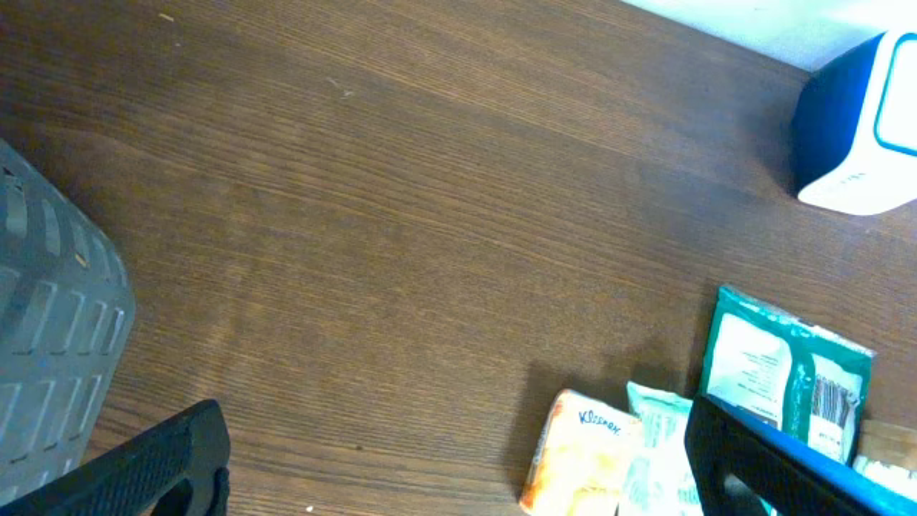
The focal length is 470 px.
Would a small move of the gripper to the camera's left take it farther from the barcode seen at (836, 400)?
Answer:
yes
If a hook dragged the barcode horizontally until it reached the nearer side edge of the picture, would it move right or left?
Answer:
right
